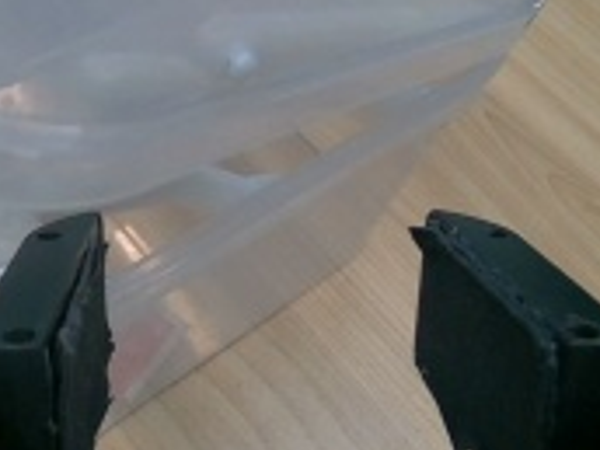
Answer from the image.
**Question:** Range to the surface at x=350, y=319?
1. 20.4 inches
2. 10.7 inches
3. 39.0 inches
**Answer:** 2

**Question:** How much is the distance from the surface at x=350, y=319 to the surface at x=106, y=448?
1. 1.3 inches
2. 2.6 inches
3. 3.8 inches
4. 1.9 inches
**Answer:** 3

**Question:** How much extra distance from the camera does the surface at x=402, y=329 have compared with the surface at x=106, y=448?
1. 5.1 inches
2. 3.2 inches
3. 8.2 inches
4. 2.0 inches
**Answer:** 4

